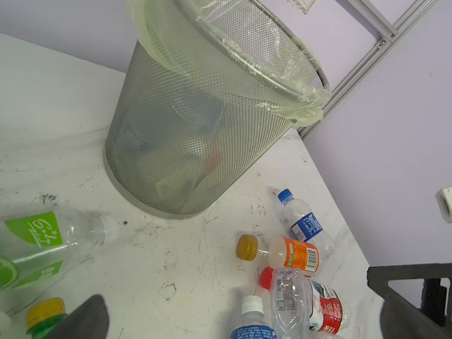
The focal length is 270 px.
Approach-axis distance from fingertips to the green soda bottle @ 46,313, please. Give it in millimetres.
104 millimetres
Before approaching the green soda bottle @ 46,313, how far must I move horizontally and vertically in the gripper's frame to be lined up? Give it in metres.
Left 0.182 metres / down 0.144 metres
